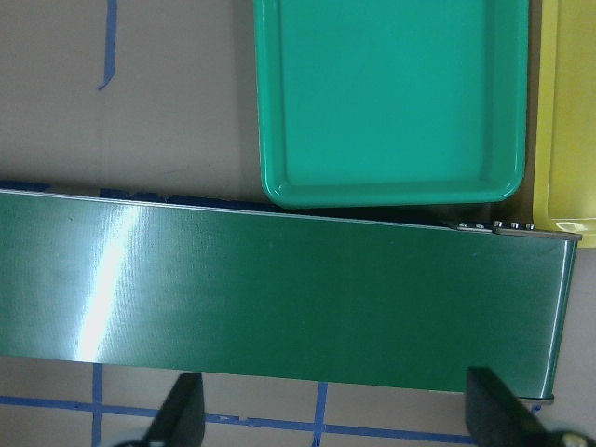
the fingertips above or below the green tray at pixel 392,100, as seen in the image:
below
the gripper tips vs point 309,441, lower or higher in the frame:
higher
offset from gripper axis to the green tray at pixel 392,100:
0.078 meters to the right, 0.149 meters up
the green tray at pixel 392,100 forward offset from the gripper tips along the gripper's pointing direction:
0.285 meters
